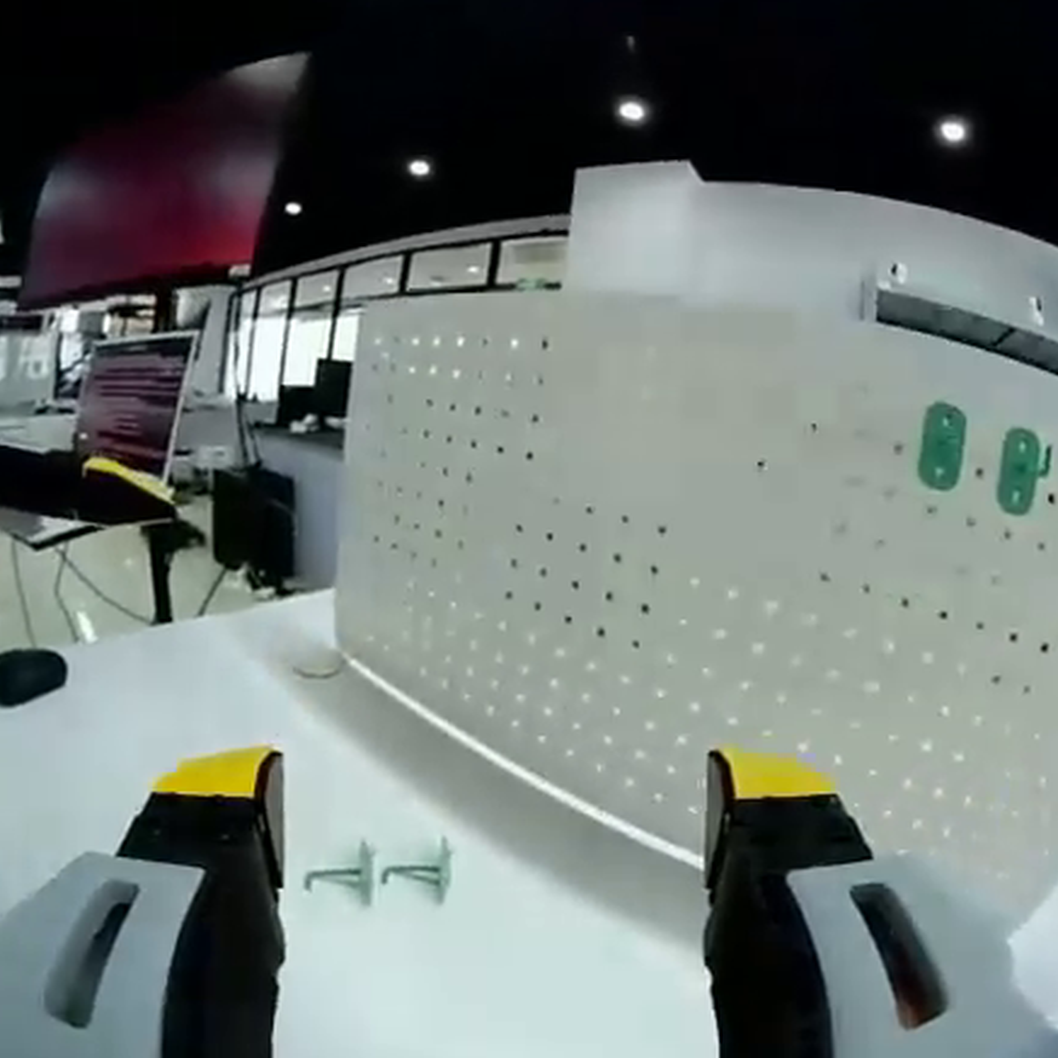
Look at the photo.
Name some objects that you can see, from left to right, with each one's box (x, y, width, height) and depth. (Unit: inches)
computer monitor: [75, 332, 121, 147], 26.1 in
computer monitor: [276, 385, 39, 44], 108.0 in
green hook: [303, 840, 72, 65], 10.0 in
computer monitor: [312, 358, 41, 61], 109.1 in
green hook: [380, 840, 73, 63], 10.4 in

